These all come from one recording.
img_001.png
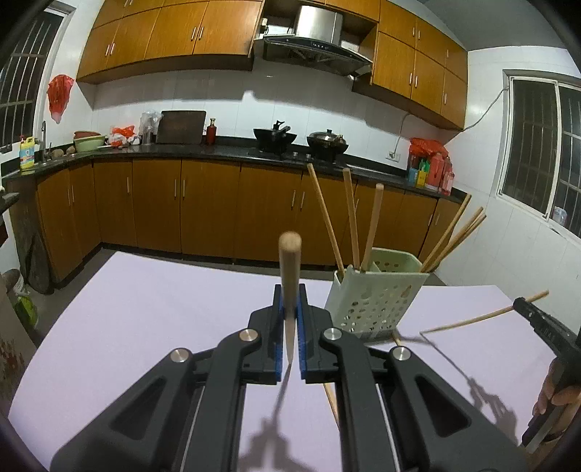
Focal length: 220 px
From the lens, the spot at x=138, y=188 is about one thousand two hundred twenty-nine millimetres away.
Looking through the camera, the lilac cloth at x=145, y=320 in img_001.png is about two hundred seventy-nine millimetres away.
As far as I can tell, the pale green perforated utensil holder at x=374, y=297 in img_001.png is two hundred seventy-eight millimetres from the camera.
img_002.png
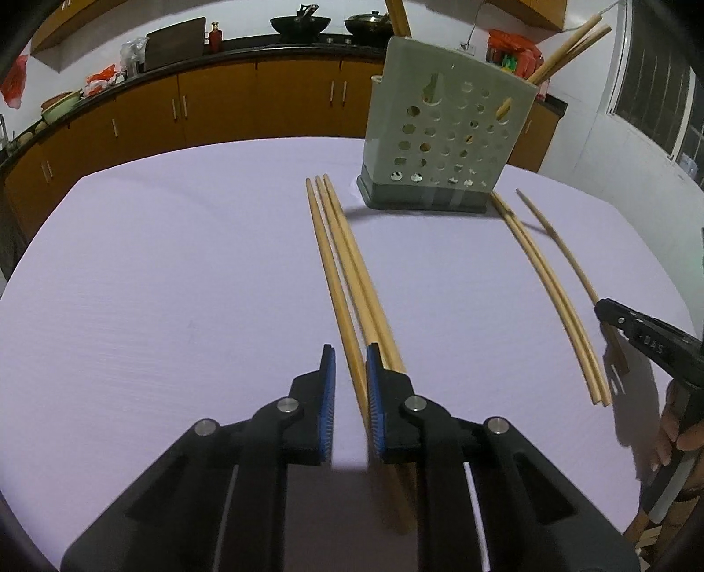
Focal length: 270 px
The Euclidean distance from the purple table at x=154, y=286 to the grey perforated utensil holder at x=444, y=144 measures two hundred thirty-eight millimetres.
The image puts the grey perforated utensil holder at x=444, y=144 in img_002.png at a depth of one hundred eighty-four millimetres.
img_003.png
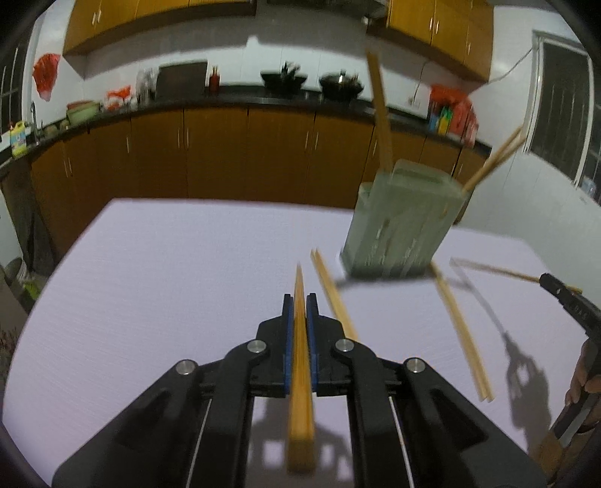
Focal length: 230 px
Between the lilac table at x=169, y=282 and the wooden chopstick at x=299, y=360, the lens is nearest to the wooden chopstick.
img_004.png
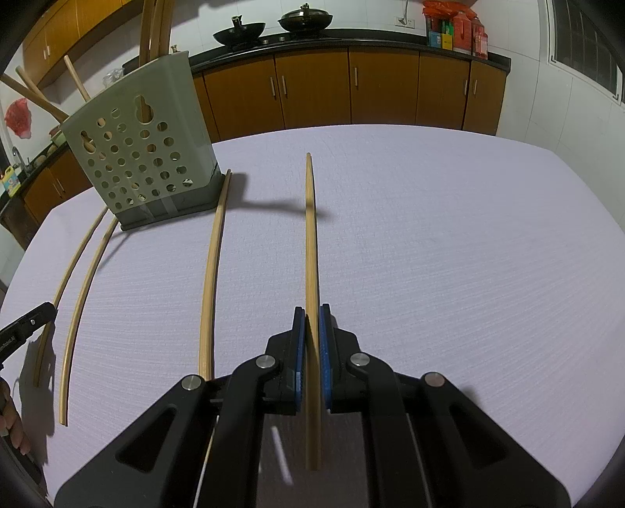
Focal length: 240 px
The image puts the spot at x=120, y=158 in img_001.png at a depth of one thousand one hundred eighteen millimetres.
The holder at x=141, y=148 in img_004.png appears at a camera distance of one hundred forty-nine millimetres.
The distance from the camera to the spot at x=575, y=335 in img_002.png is one hundred fifty-five millimetres.
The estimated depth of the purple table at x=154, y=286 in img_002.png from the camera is one hundred forty-seven millimetres.
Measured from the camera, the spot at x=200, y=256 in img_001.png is one thousand five hundred thirty-five millimetres away.
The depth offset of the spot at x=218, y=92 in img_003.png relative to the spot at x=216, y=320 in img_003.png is one thousand one hundred sixty-seven millimetres.
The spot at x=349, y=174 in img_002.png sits two hundred fifty-eight millimetres from the camera.
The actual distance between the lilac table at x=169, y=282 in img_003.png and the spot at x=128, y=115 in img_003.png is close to one thousand three hundred ninety-six millimetres.
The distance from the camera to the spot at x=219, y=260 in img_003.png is two hundred eighty-nine millimetres.
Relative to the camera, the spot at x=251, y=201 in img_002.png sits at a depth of two hundred twelve millimetres.
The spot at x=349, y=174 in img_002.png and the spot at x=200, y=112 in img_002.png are one thousand two hundred four millimetres apart.
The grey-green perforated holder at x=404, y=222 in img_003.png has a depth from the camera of two hundred forty-four millimetres.
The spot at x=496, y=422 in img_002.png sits sixty-four millimetres from the camera.
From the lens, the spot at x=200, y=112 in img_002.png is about nine hundred twenty-five millimetres away.
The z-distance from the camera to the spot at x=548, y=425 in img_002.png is one hundred fourteen millimetres.
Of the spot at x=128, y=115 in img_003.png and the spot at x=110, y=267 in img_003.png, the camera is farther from the spot at x=128, y=115 in img_003.png.
